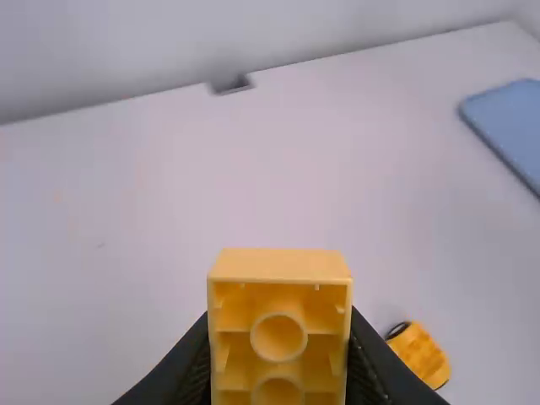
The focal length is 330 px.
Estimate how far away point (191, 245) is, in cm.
34.4
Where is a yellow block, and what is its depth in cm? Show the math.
Location: (278, 291)
Edge pixels: (208, 326), (349, 326)
Span in the image = 349 − 208 = 141 px
Actual span ≈ 3.3 cm
Depth = focal length × actual span ÷ span in the image = 330 × 3.3 ÷ 141 = 7.7 cm
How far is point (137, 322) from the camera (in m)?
0.297
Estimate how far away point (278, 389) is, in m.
0.082
